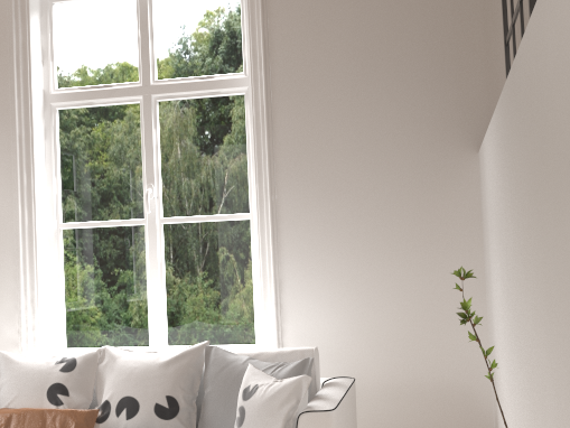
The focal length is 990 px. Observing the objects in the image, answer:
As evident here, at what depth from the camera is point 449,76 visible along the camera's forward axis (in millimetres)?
4311

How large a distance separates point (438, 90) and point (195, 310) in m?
1.50

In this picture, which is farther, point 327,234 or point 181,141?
point 181,141

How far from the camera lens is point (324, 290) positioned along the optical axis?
436cm

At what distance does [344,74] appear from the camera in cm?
438

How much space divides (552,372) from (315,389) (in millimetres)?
2114

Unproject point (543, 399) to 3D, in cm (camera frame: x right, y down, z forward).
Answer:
(49, 36, 196)

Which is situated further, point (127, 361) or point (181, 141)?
point (181, 141)

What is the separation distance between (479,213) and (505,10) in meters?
0.85

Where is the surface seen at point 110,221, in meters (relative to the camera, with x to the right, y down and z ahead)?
(-0.84, 0.04, 4.71)

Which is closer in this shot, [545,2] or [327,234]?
[545,2]

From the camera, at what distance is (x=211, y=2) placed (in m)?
4.70

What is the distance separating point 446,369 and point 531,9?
181cm

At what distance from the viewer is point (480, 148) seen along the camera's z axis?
401 centimetres

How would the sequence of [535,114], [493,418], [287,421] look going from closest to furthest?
[535,114], [287,421], [493,418]

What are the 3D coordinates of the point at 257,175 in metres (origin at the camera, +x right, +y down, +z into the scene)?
(-0.13, -0.17, 4.45)

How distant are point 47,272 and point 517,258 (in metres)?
2.86

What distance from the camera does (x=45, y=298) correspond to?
15.3ft

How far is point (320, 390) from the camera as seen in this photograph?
3.68 metres

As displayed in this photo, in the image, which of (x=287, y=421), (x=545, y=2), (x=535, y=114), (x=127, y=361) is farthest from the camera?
(x=127, y=361)

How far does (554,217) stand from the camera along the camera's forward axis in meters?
1.60

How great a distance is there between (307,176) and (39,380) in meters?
1.45

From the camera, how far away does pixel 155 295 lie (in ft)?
15.3
